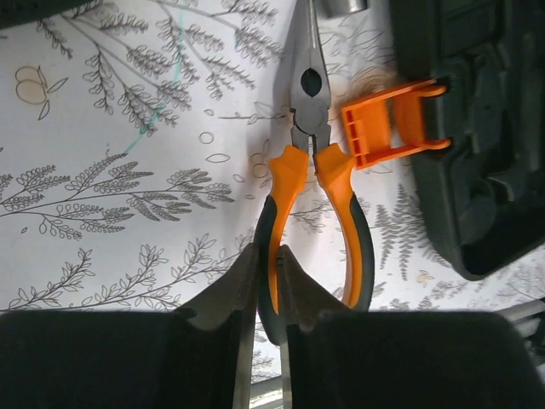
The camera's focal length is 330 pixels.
Q: Is the distance from the camera to the spot at pixel x=434, y=201 greater than the distance to the spot at pixel x=431, y=60? True or false?
A: true
Q: In this picture, how far from the camera is the spot at pixel x=140, y=155, in millimetres?
A: The depth is 147 millimetres.
Q: Checking: how far is the spot at pixel x=519, y=138 from my camera right now, in millimetres?
A: Maybe 216 millimetres.
Q: What distance separates the spot at pixel x=143, y=52 from the camera, in millimetres?
A: I'd say 134 millimetres.
Q: How far does the camera sit from the spot at pixel x=89, y=220, in millimetres?
A: I'd estimate 148 millimetres.
Q: Measure the straight-line distance from the spot at pixel x=107, y=100 to the spot at pixel x=143, y=52. [millimetres]
A: Roughly 24 millimetres in a straight line.
Q: is the camera less than 92 millimetres away from the spot at pixel x=107, y=100
True or false?
A: false
Q: Compute the norm of the vector from the spot at pixel x=519, y=138 to the spot at pixel x=434, y=201. [millimetres]
A: Close to 82 millimetres.
